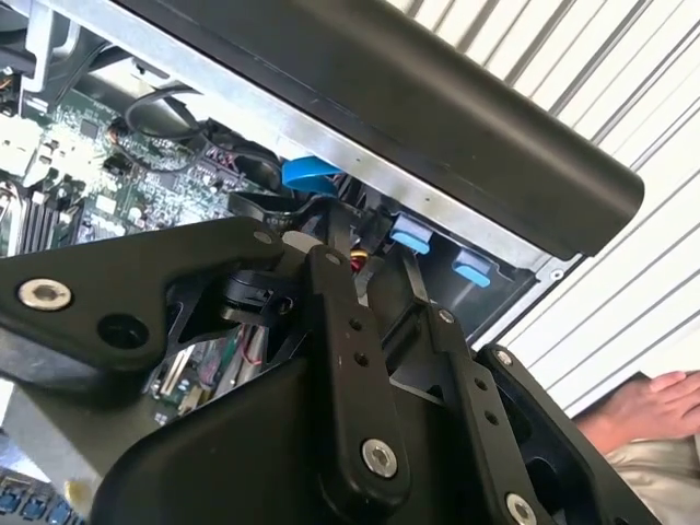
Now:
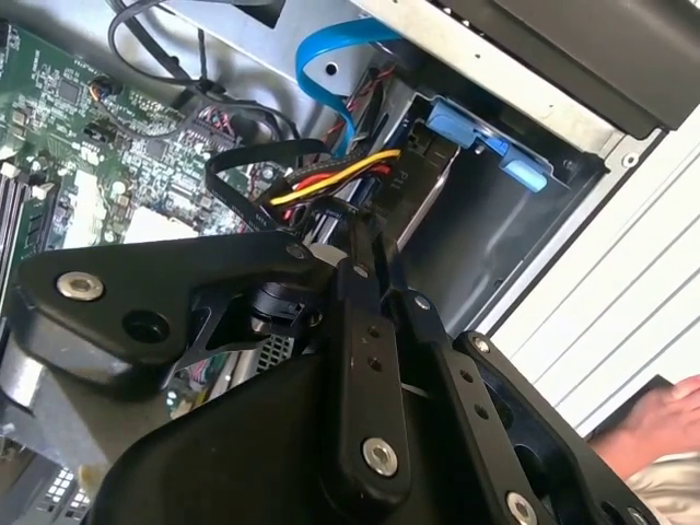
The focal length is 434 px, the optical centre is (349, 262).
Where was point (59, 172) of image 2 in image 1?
[82, 195]
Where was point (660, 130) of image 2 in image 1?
[580, 255]
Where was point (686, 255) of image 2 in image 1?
[658, 280]
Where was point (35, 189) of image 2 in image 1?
[62, 215]
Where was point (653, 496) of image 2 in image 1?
[624, 470]
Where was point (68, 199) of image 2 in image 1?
[90, 219]
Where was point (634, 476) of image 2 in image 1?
[610, 453]
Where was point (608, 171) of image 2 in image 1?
[539, 281]
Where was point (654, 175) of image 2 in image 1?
hidden
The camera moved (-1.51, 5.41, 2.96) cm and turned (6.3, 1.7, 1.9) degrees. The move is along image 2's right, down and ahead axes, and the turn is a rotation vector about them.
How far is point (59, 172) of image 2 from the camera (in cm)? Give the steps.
Match in image 1: (82, 195)
Lens distortion: small
Without the rotation = (82, 195) rotated by (-6.3, -1.7, -1.9) degrees = (65, 252)
Shift in y = 252 - 172 = 80 px
Pixels from centre = 252 - 262 = -10 px
Depth = (focal length * move down - pixels from centre * move ahead) / shift = (434 * 5.41 - (-10) * 2.96) / 80 = (2347.94 - (-29.6)) / 80 = 2377.54 / 80 = 29.7 cm
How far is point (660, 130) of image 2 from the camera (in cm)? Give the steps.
Match in image 1: (580, 255)
Lens distortion: small
Without the rotation = (580, 255) rotated by (-6.3, -1.7, -1.9) degrees = (565, 295)
Shift in y = 295 - 130 = 165 px
Pixels from centre = 295 - 262 = 33 px
Depth = (focal length * move down - pixels from centre * move ahead) / shift = (434 * 5.41 - 33 * 2.96) / 165 = (2347.94 - 97.68) / 165 = 2250.26 / 165 = 13.6 cm
